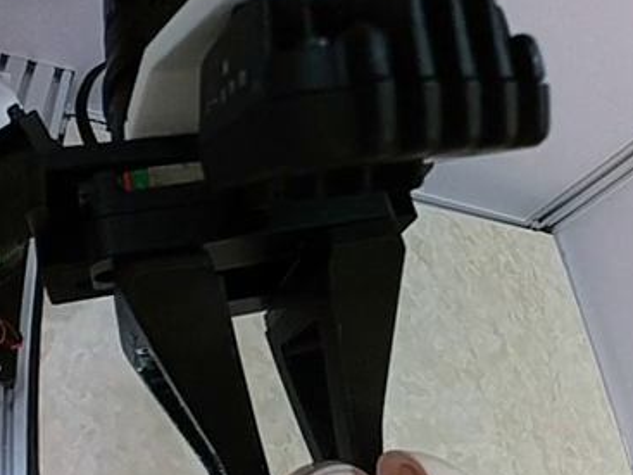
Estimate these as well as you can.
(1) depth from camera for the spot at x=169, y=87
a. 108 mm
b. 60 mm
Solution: a
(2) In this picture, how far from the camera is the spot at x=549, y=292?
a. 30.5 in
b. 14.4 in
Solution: a
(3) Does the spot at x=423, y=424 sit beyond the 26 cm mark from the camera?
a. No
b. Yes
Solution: b
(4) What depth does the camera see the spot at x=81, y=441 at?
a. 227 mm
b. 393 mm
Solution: b
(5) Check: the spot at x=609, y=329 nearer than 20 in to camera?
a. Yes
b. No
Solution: b
